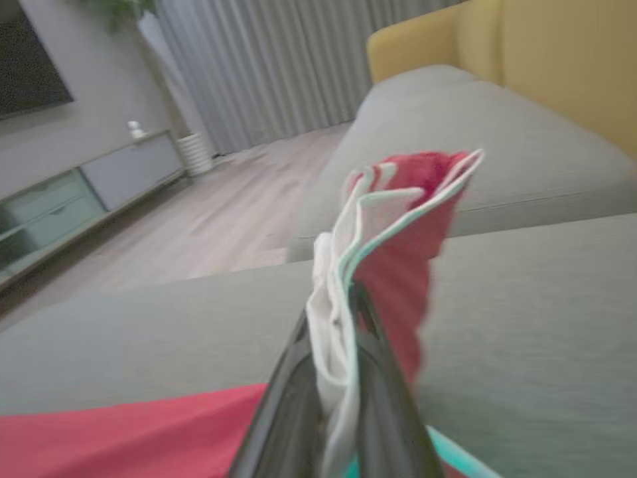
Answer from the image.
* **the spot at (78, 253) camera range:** 218 cm
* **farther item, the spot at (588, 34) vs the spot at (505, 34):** the spot at (505, 34)
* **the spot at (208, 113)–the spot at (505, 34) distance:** 334 cm
